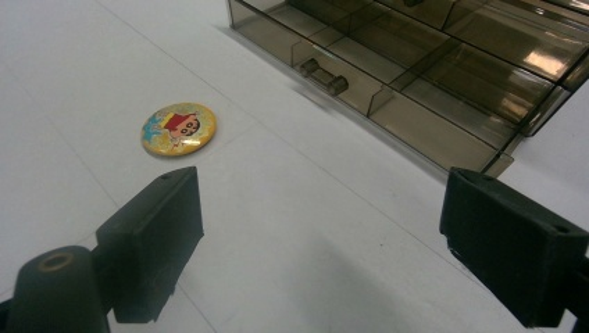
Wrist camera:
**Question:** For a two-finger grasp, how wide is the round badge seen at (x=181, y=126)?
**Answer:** About 41 millimeters.

